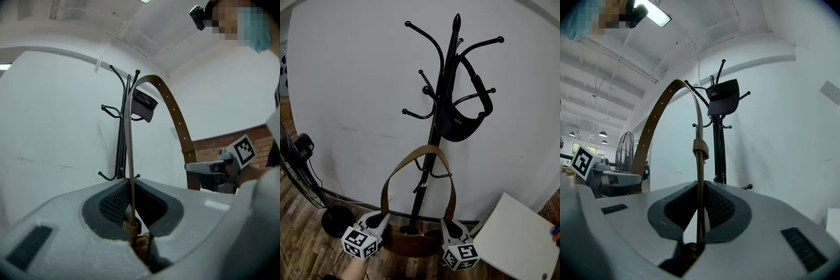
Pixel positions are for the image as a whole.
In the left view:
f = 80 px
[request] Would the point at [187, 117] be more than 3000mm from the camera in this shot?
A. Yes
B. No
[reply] B.
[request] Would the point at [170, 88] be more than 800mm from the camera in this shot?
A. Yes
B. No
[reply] A.
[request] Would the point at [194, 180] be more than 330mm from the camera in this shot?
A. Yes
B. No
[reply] B.
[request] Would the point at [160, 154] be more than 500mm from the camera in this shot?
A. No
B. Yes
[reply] B.
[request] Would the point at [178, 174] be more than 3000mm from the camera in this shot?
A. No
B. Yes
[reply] A.
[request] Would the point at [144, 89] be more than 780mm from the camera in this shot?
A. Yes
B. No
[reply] A.
